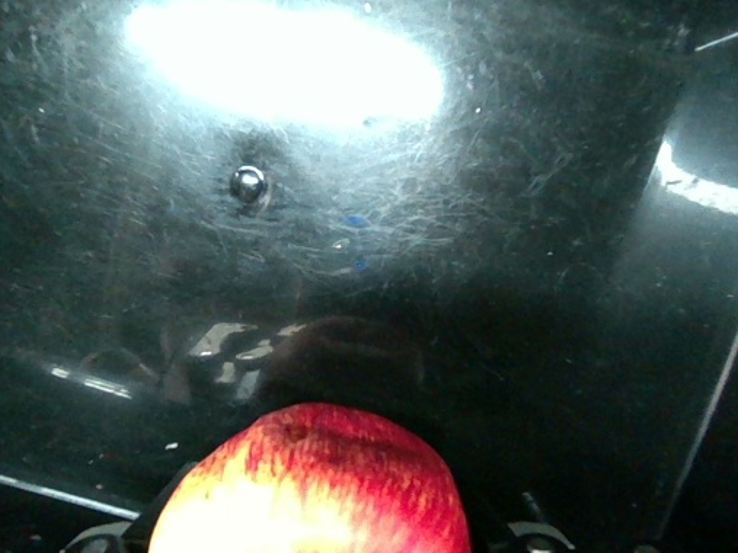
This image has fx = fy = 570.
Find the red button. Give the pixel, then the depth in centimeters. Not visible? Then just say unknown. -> unknown
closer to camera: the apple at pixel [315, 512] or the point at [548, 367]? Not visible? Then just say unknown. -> apple at pixel [315, 512]
